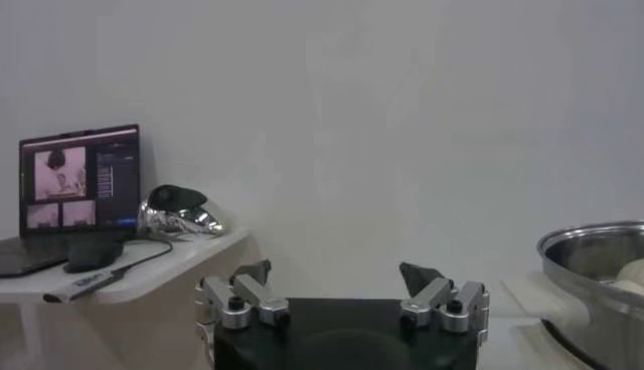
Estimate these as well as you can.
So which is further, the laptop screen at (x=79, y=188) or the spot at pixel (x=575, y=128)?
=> laptop screen at (x=79, y=188)
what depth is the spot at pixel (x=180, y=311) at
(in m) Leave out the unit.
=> 0.805
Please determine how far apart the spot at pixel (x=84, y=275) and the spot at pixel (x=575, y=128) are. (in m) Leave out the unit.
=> 0.837
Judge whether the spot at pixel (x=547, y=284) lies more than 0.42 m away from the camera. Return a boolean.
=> False
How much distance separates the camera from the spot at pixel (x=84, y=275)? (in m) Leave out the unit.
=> 0.484
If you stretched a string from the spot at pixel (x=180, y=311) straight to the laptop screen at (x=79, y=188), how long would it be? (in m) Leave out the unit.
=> 0.381
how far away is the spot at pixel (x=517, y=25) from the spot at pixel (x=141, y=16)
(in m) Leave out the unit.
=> 0.787
